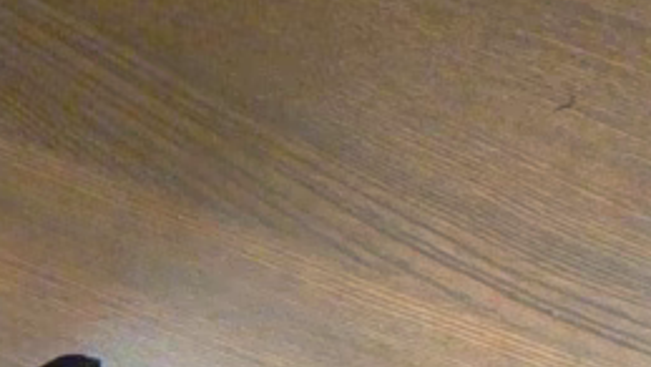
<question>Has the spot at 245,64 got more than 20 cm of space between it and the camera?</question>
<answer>Yes.</answer>
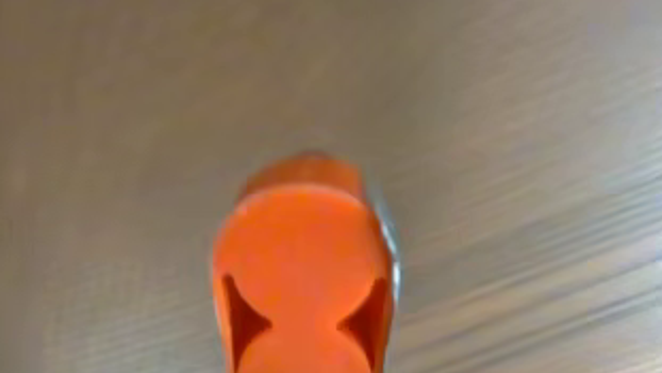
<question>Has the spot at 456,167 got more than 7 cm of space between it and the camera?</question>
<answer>Yes.</answer>
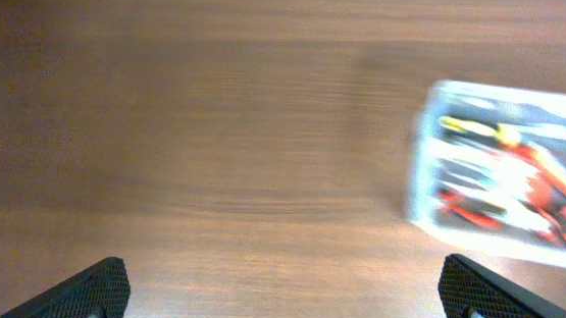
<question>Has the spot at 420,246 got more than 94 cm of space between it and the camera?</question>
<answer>No.</answer>
